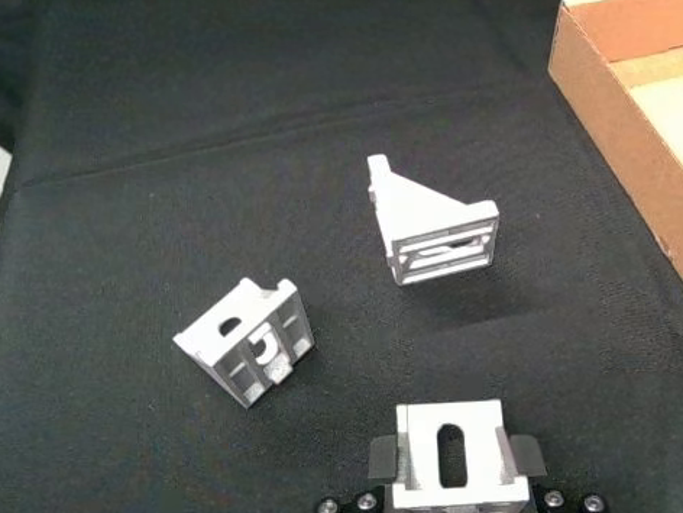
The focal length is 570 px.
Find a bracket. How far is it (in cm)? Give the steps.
Position in the image: (248, 341)
Edges: (210, 374), (299, 299)
Size in the image = √((299 − 210)² + (374 − 299)²) = 116 px
Real size ≈ 3.5 cm
Distance from the camera = focal length × real size ÷ size in the image = 570 × 3.5 ÷ 116 = 17.2 cm
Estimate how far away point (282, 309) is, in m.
0.177
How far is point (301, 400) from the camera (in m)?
0.202
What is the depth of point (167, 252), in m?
0.237
